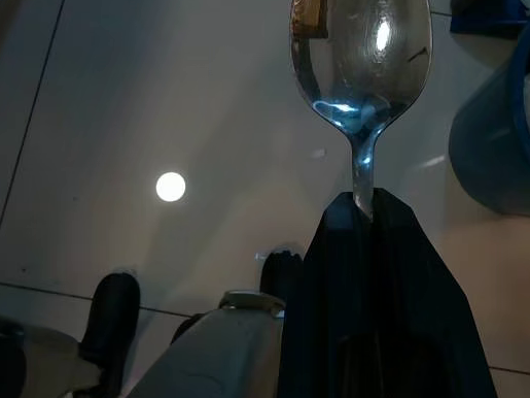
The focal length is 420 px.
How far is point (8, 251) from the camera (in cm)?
65.7
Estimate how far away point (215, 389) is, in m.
0.18
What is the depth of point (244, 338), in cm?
23.5
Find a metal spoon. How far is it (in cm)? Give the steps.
Location: (363, 19)
Edges: (292, 65), (429, 65)
Size in pixels = 429 - 292 = 137 px
Actual size ≈ 3.9 cm
Distance = focal length * actual size / size in pixels = 420 * 3.9 / 137 = 12.0 cm
